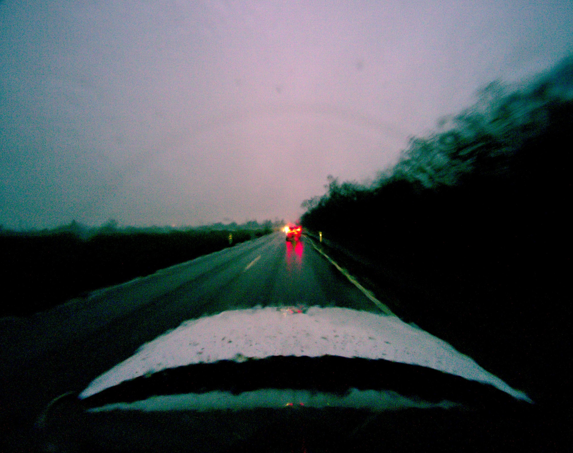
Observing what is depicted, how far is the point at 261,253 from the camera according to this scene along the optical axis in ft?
37.9

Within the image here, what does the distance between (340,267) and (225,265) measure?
471 centimetres

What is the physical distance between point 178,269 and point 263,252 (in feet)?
13.3

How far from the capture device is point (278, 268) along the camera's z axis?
26.0ft

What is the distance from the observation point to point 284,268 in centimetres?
771

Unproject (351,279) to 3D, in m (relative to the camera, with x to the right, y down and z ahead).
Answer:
(1.79, 1.57, 6.29)

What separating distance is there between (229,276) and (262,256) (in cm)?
455

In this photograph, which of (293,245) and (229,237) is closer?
(229,237)

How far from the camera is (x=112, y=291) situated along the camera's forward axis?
5966mm

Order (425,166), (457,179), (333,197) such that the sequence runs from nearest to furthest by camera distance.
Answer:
(457,179)
(425,166)
(333,197)

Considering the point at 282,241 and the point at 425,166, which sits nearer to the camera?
the point at 425,166

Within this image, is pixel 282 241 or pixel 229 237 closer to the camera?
pixel 229 237

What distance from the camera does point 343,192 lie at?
30003 mm

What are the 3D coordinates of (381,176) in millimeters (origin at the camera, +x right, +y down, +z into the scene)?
(8525, -4479, 20129)

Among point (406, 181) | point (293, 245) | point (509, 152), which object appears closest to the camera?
point (509, 152)

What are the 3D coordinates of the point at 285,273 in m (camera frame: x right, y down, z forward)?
(-0.18, 1.56, 7.05)

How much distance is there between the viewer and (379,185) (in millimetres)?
17504

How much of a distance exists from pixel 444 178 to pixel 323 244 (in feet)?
29.4

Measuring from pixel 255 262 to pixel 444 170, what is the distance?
32.3 feet

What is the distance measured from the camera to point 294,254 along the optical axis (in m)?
23.7

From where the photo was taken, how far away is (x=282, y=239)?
23.9 metres

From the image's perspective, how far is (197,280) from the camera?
654cm

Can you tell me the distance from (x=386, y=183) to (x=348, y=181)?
1498cm
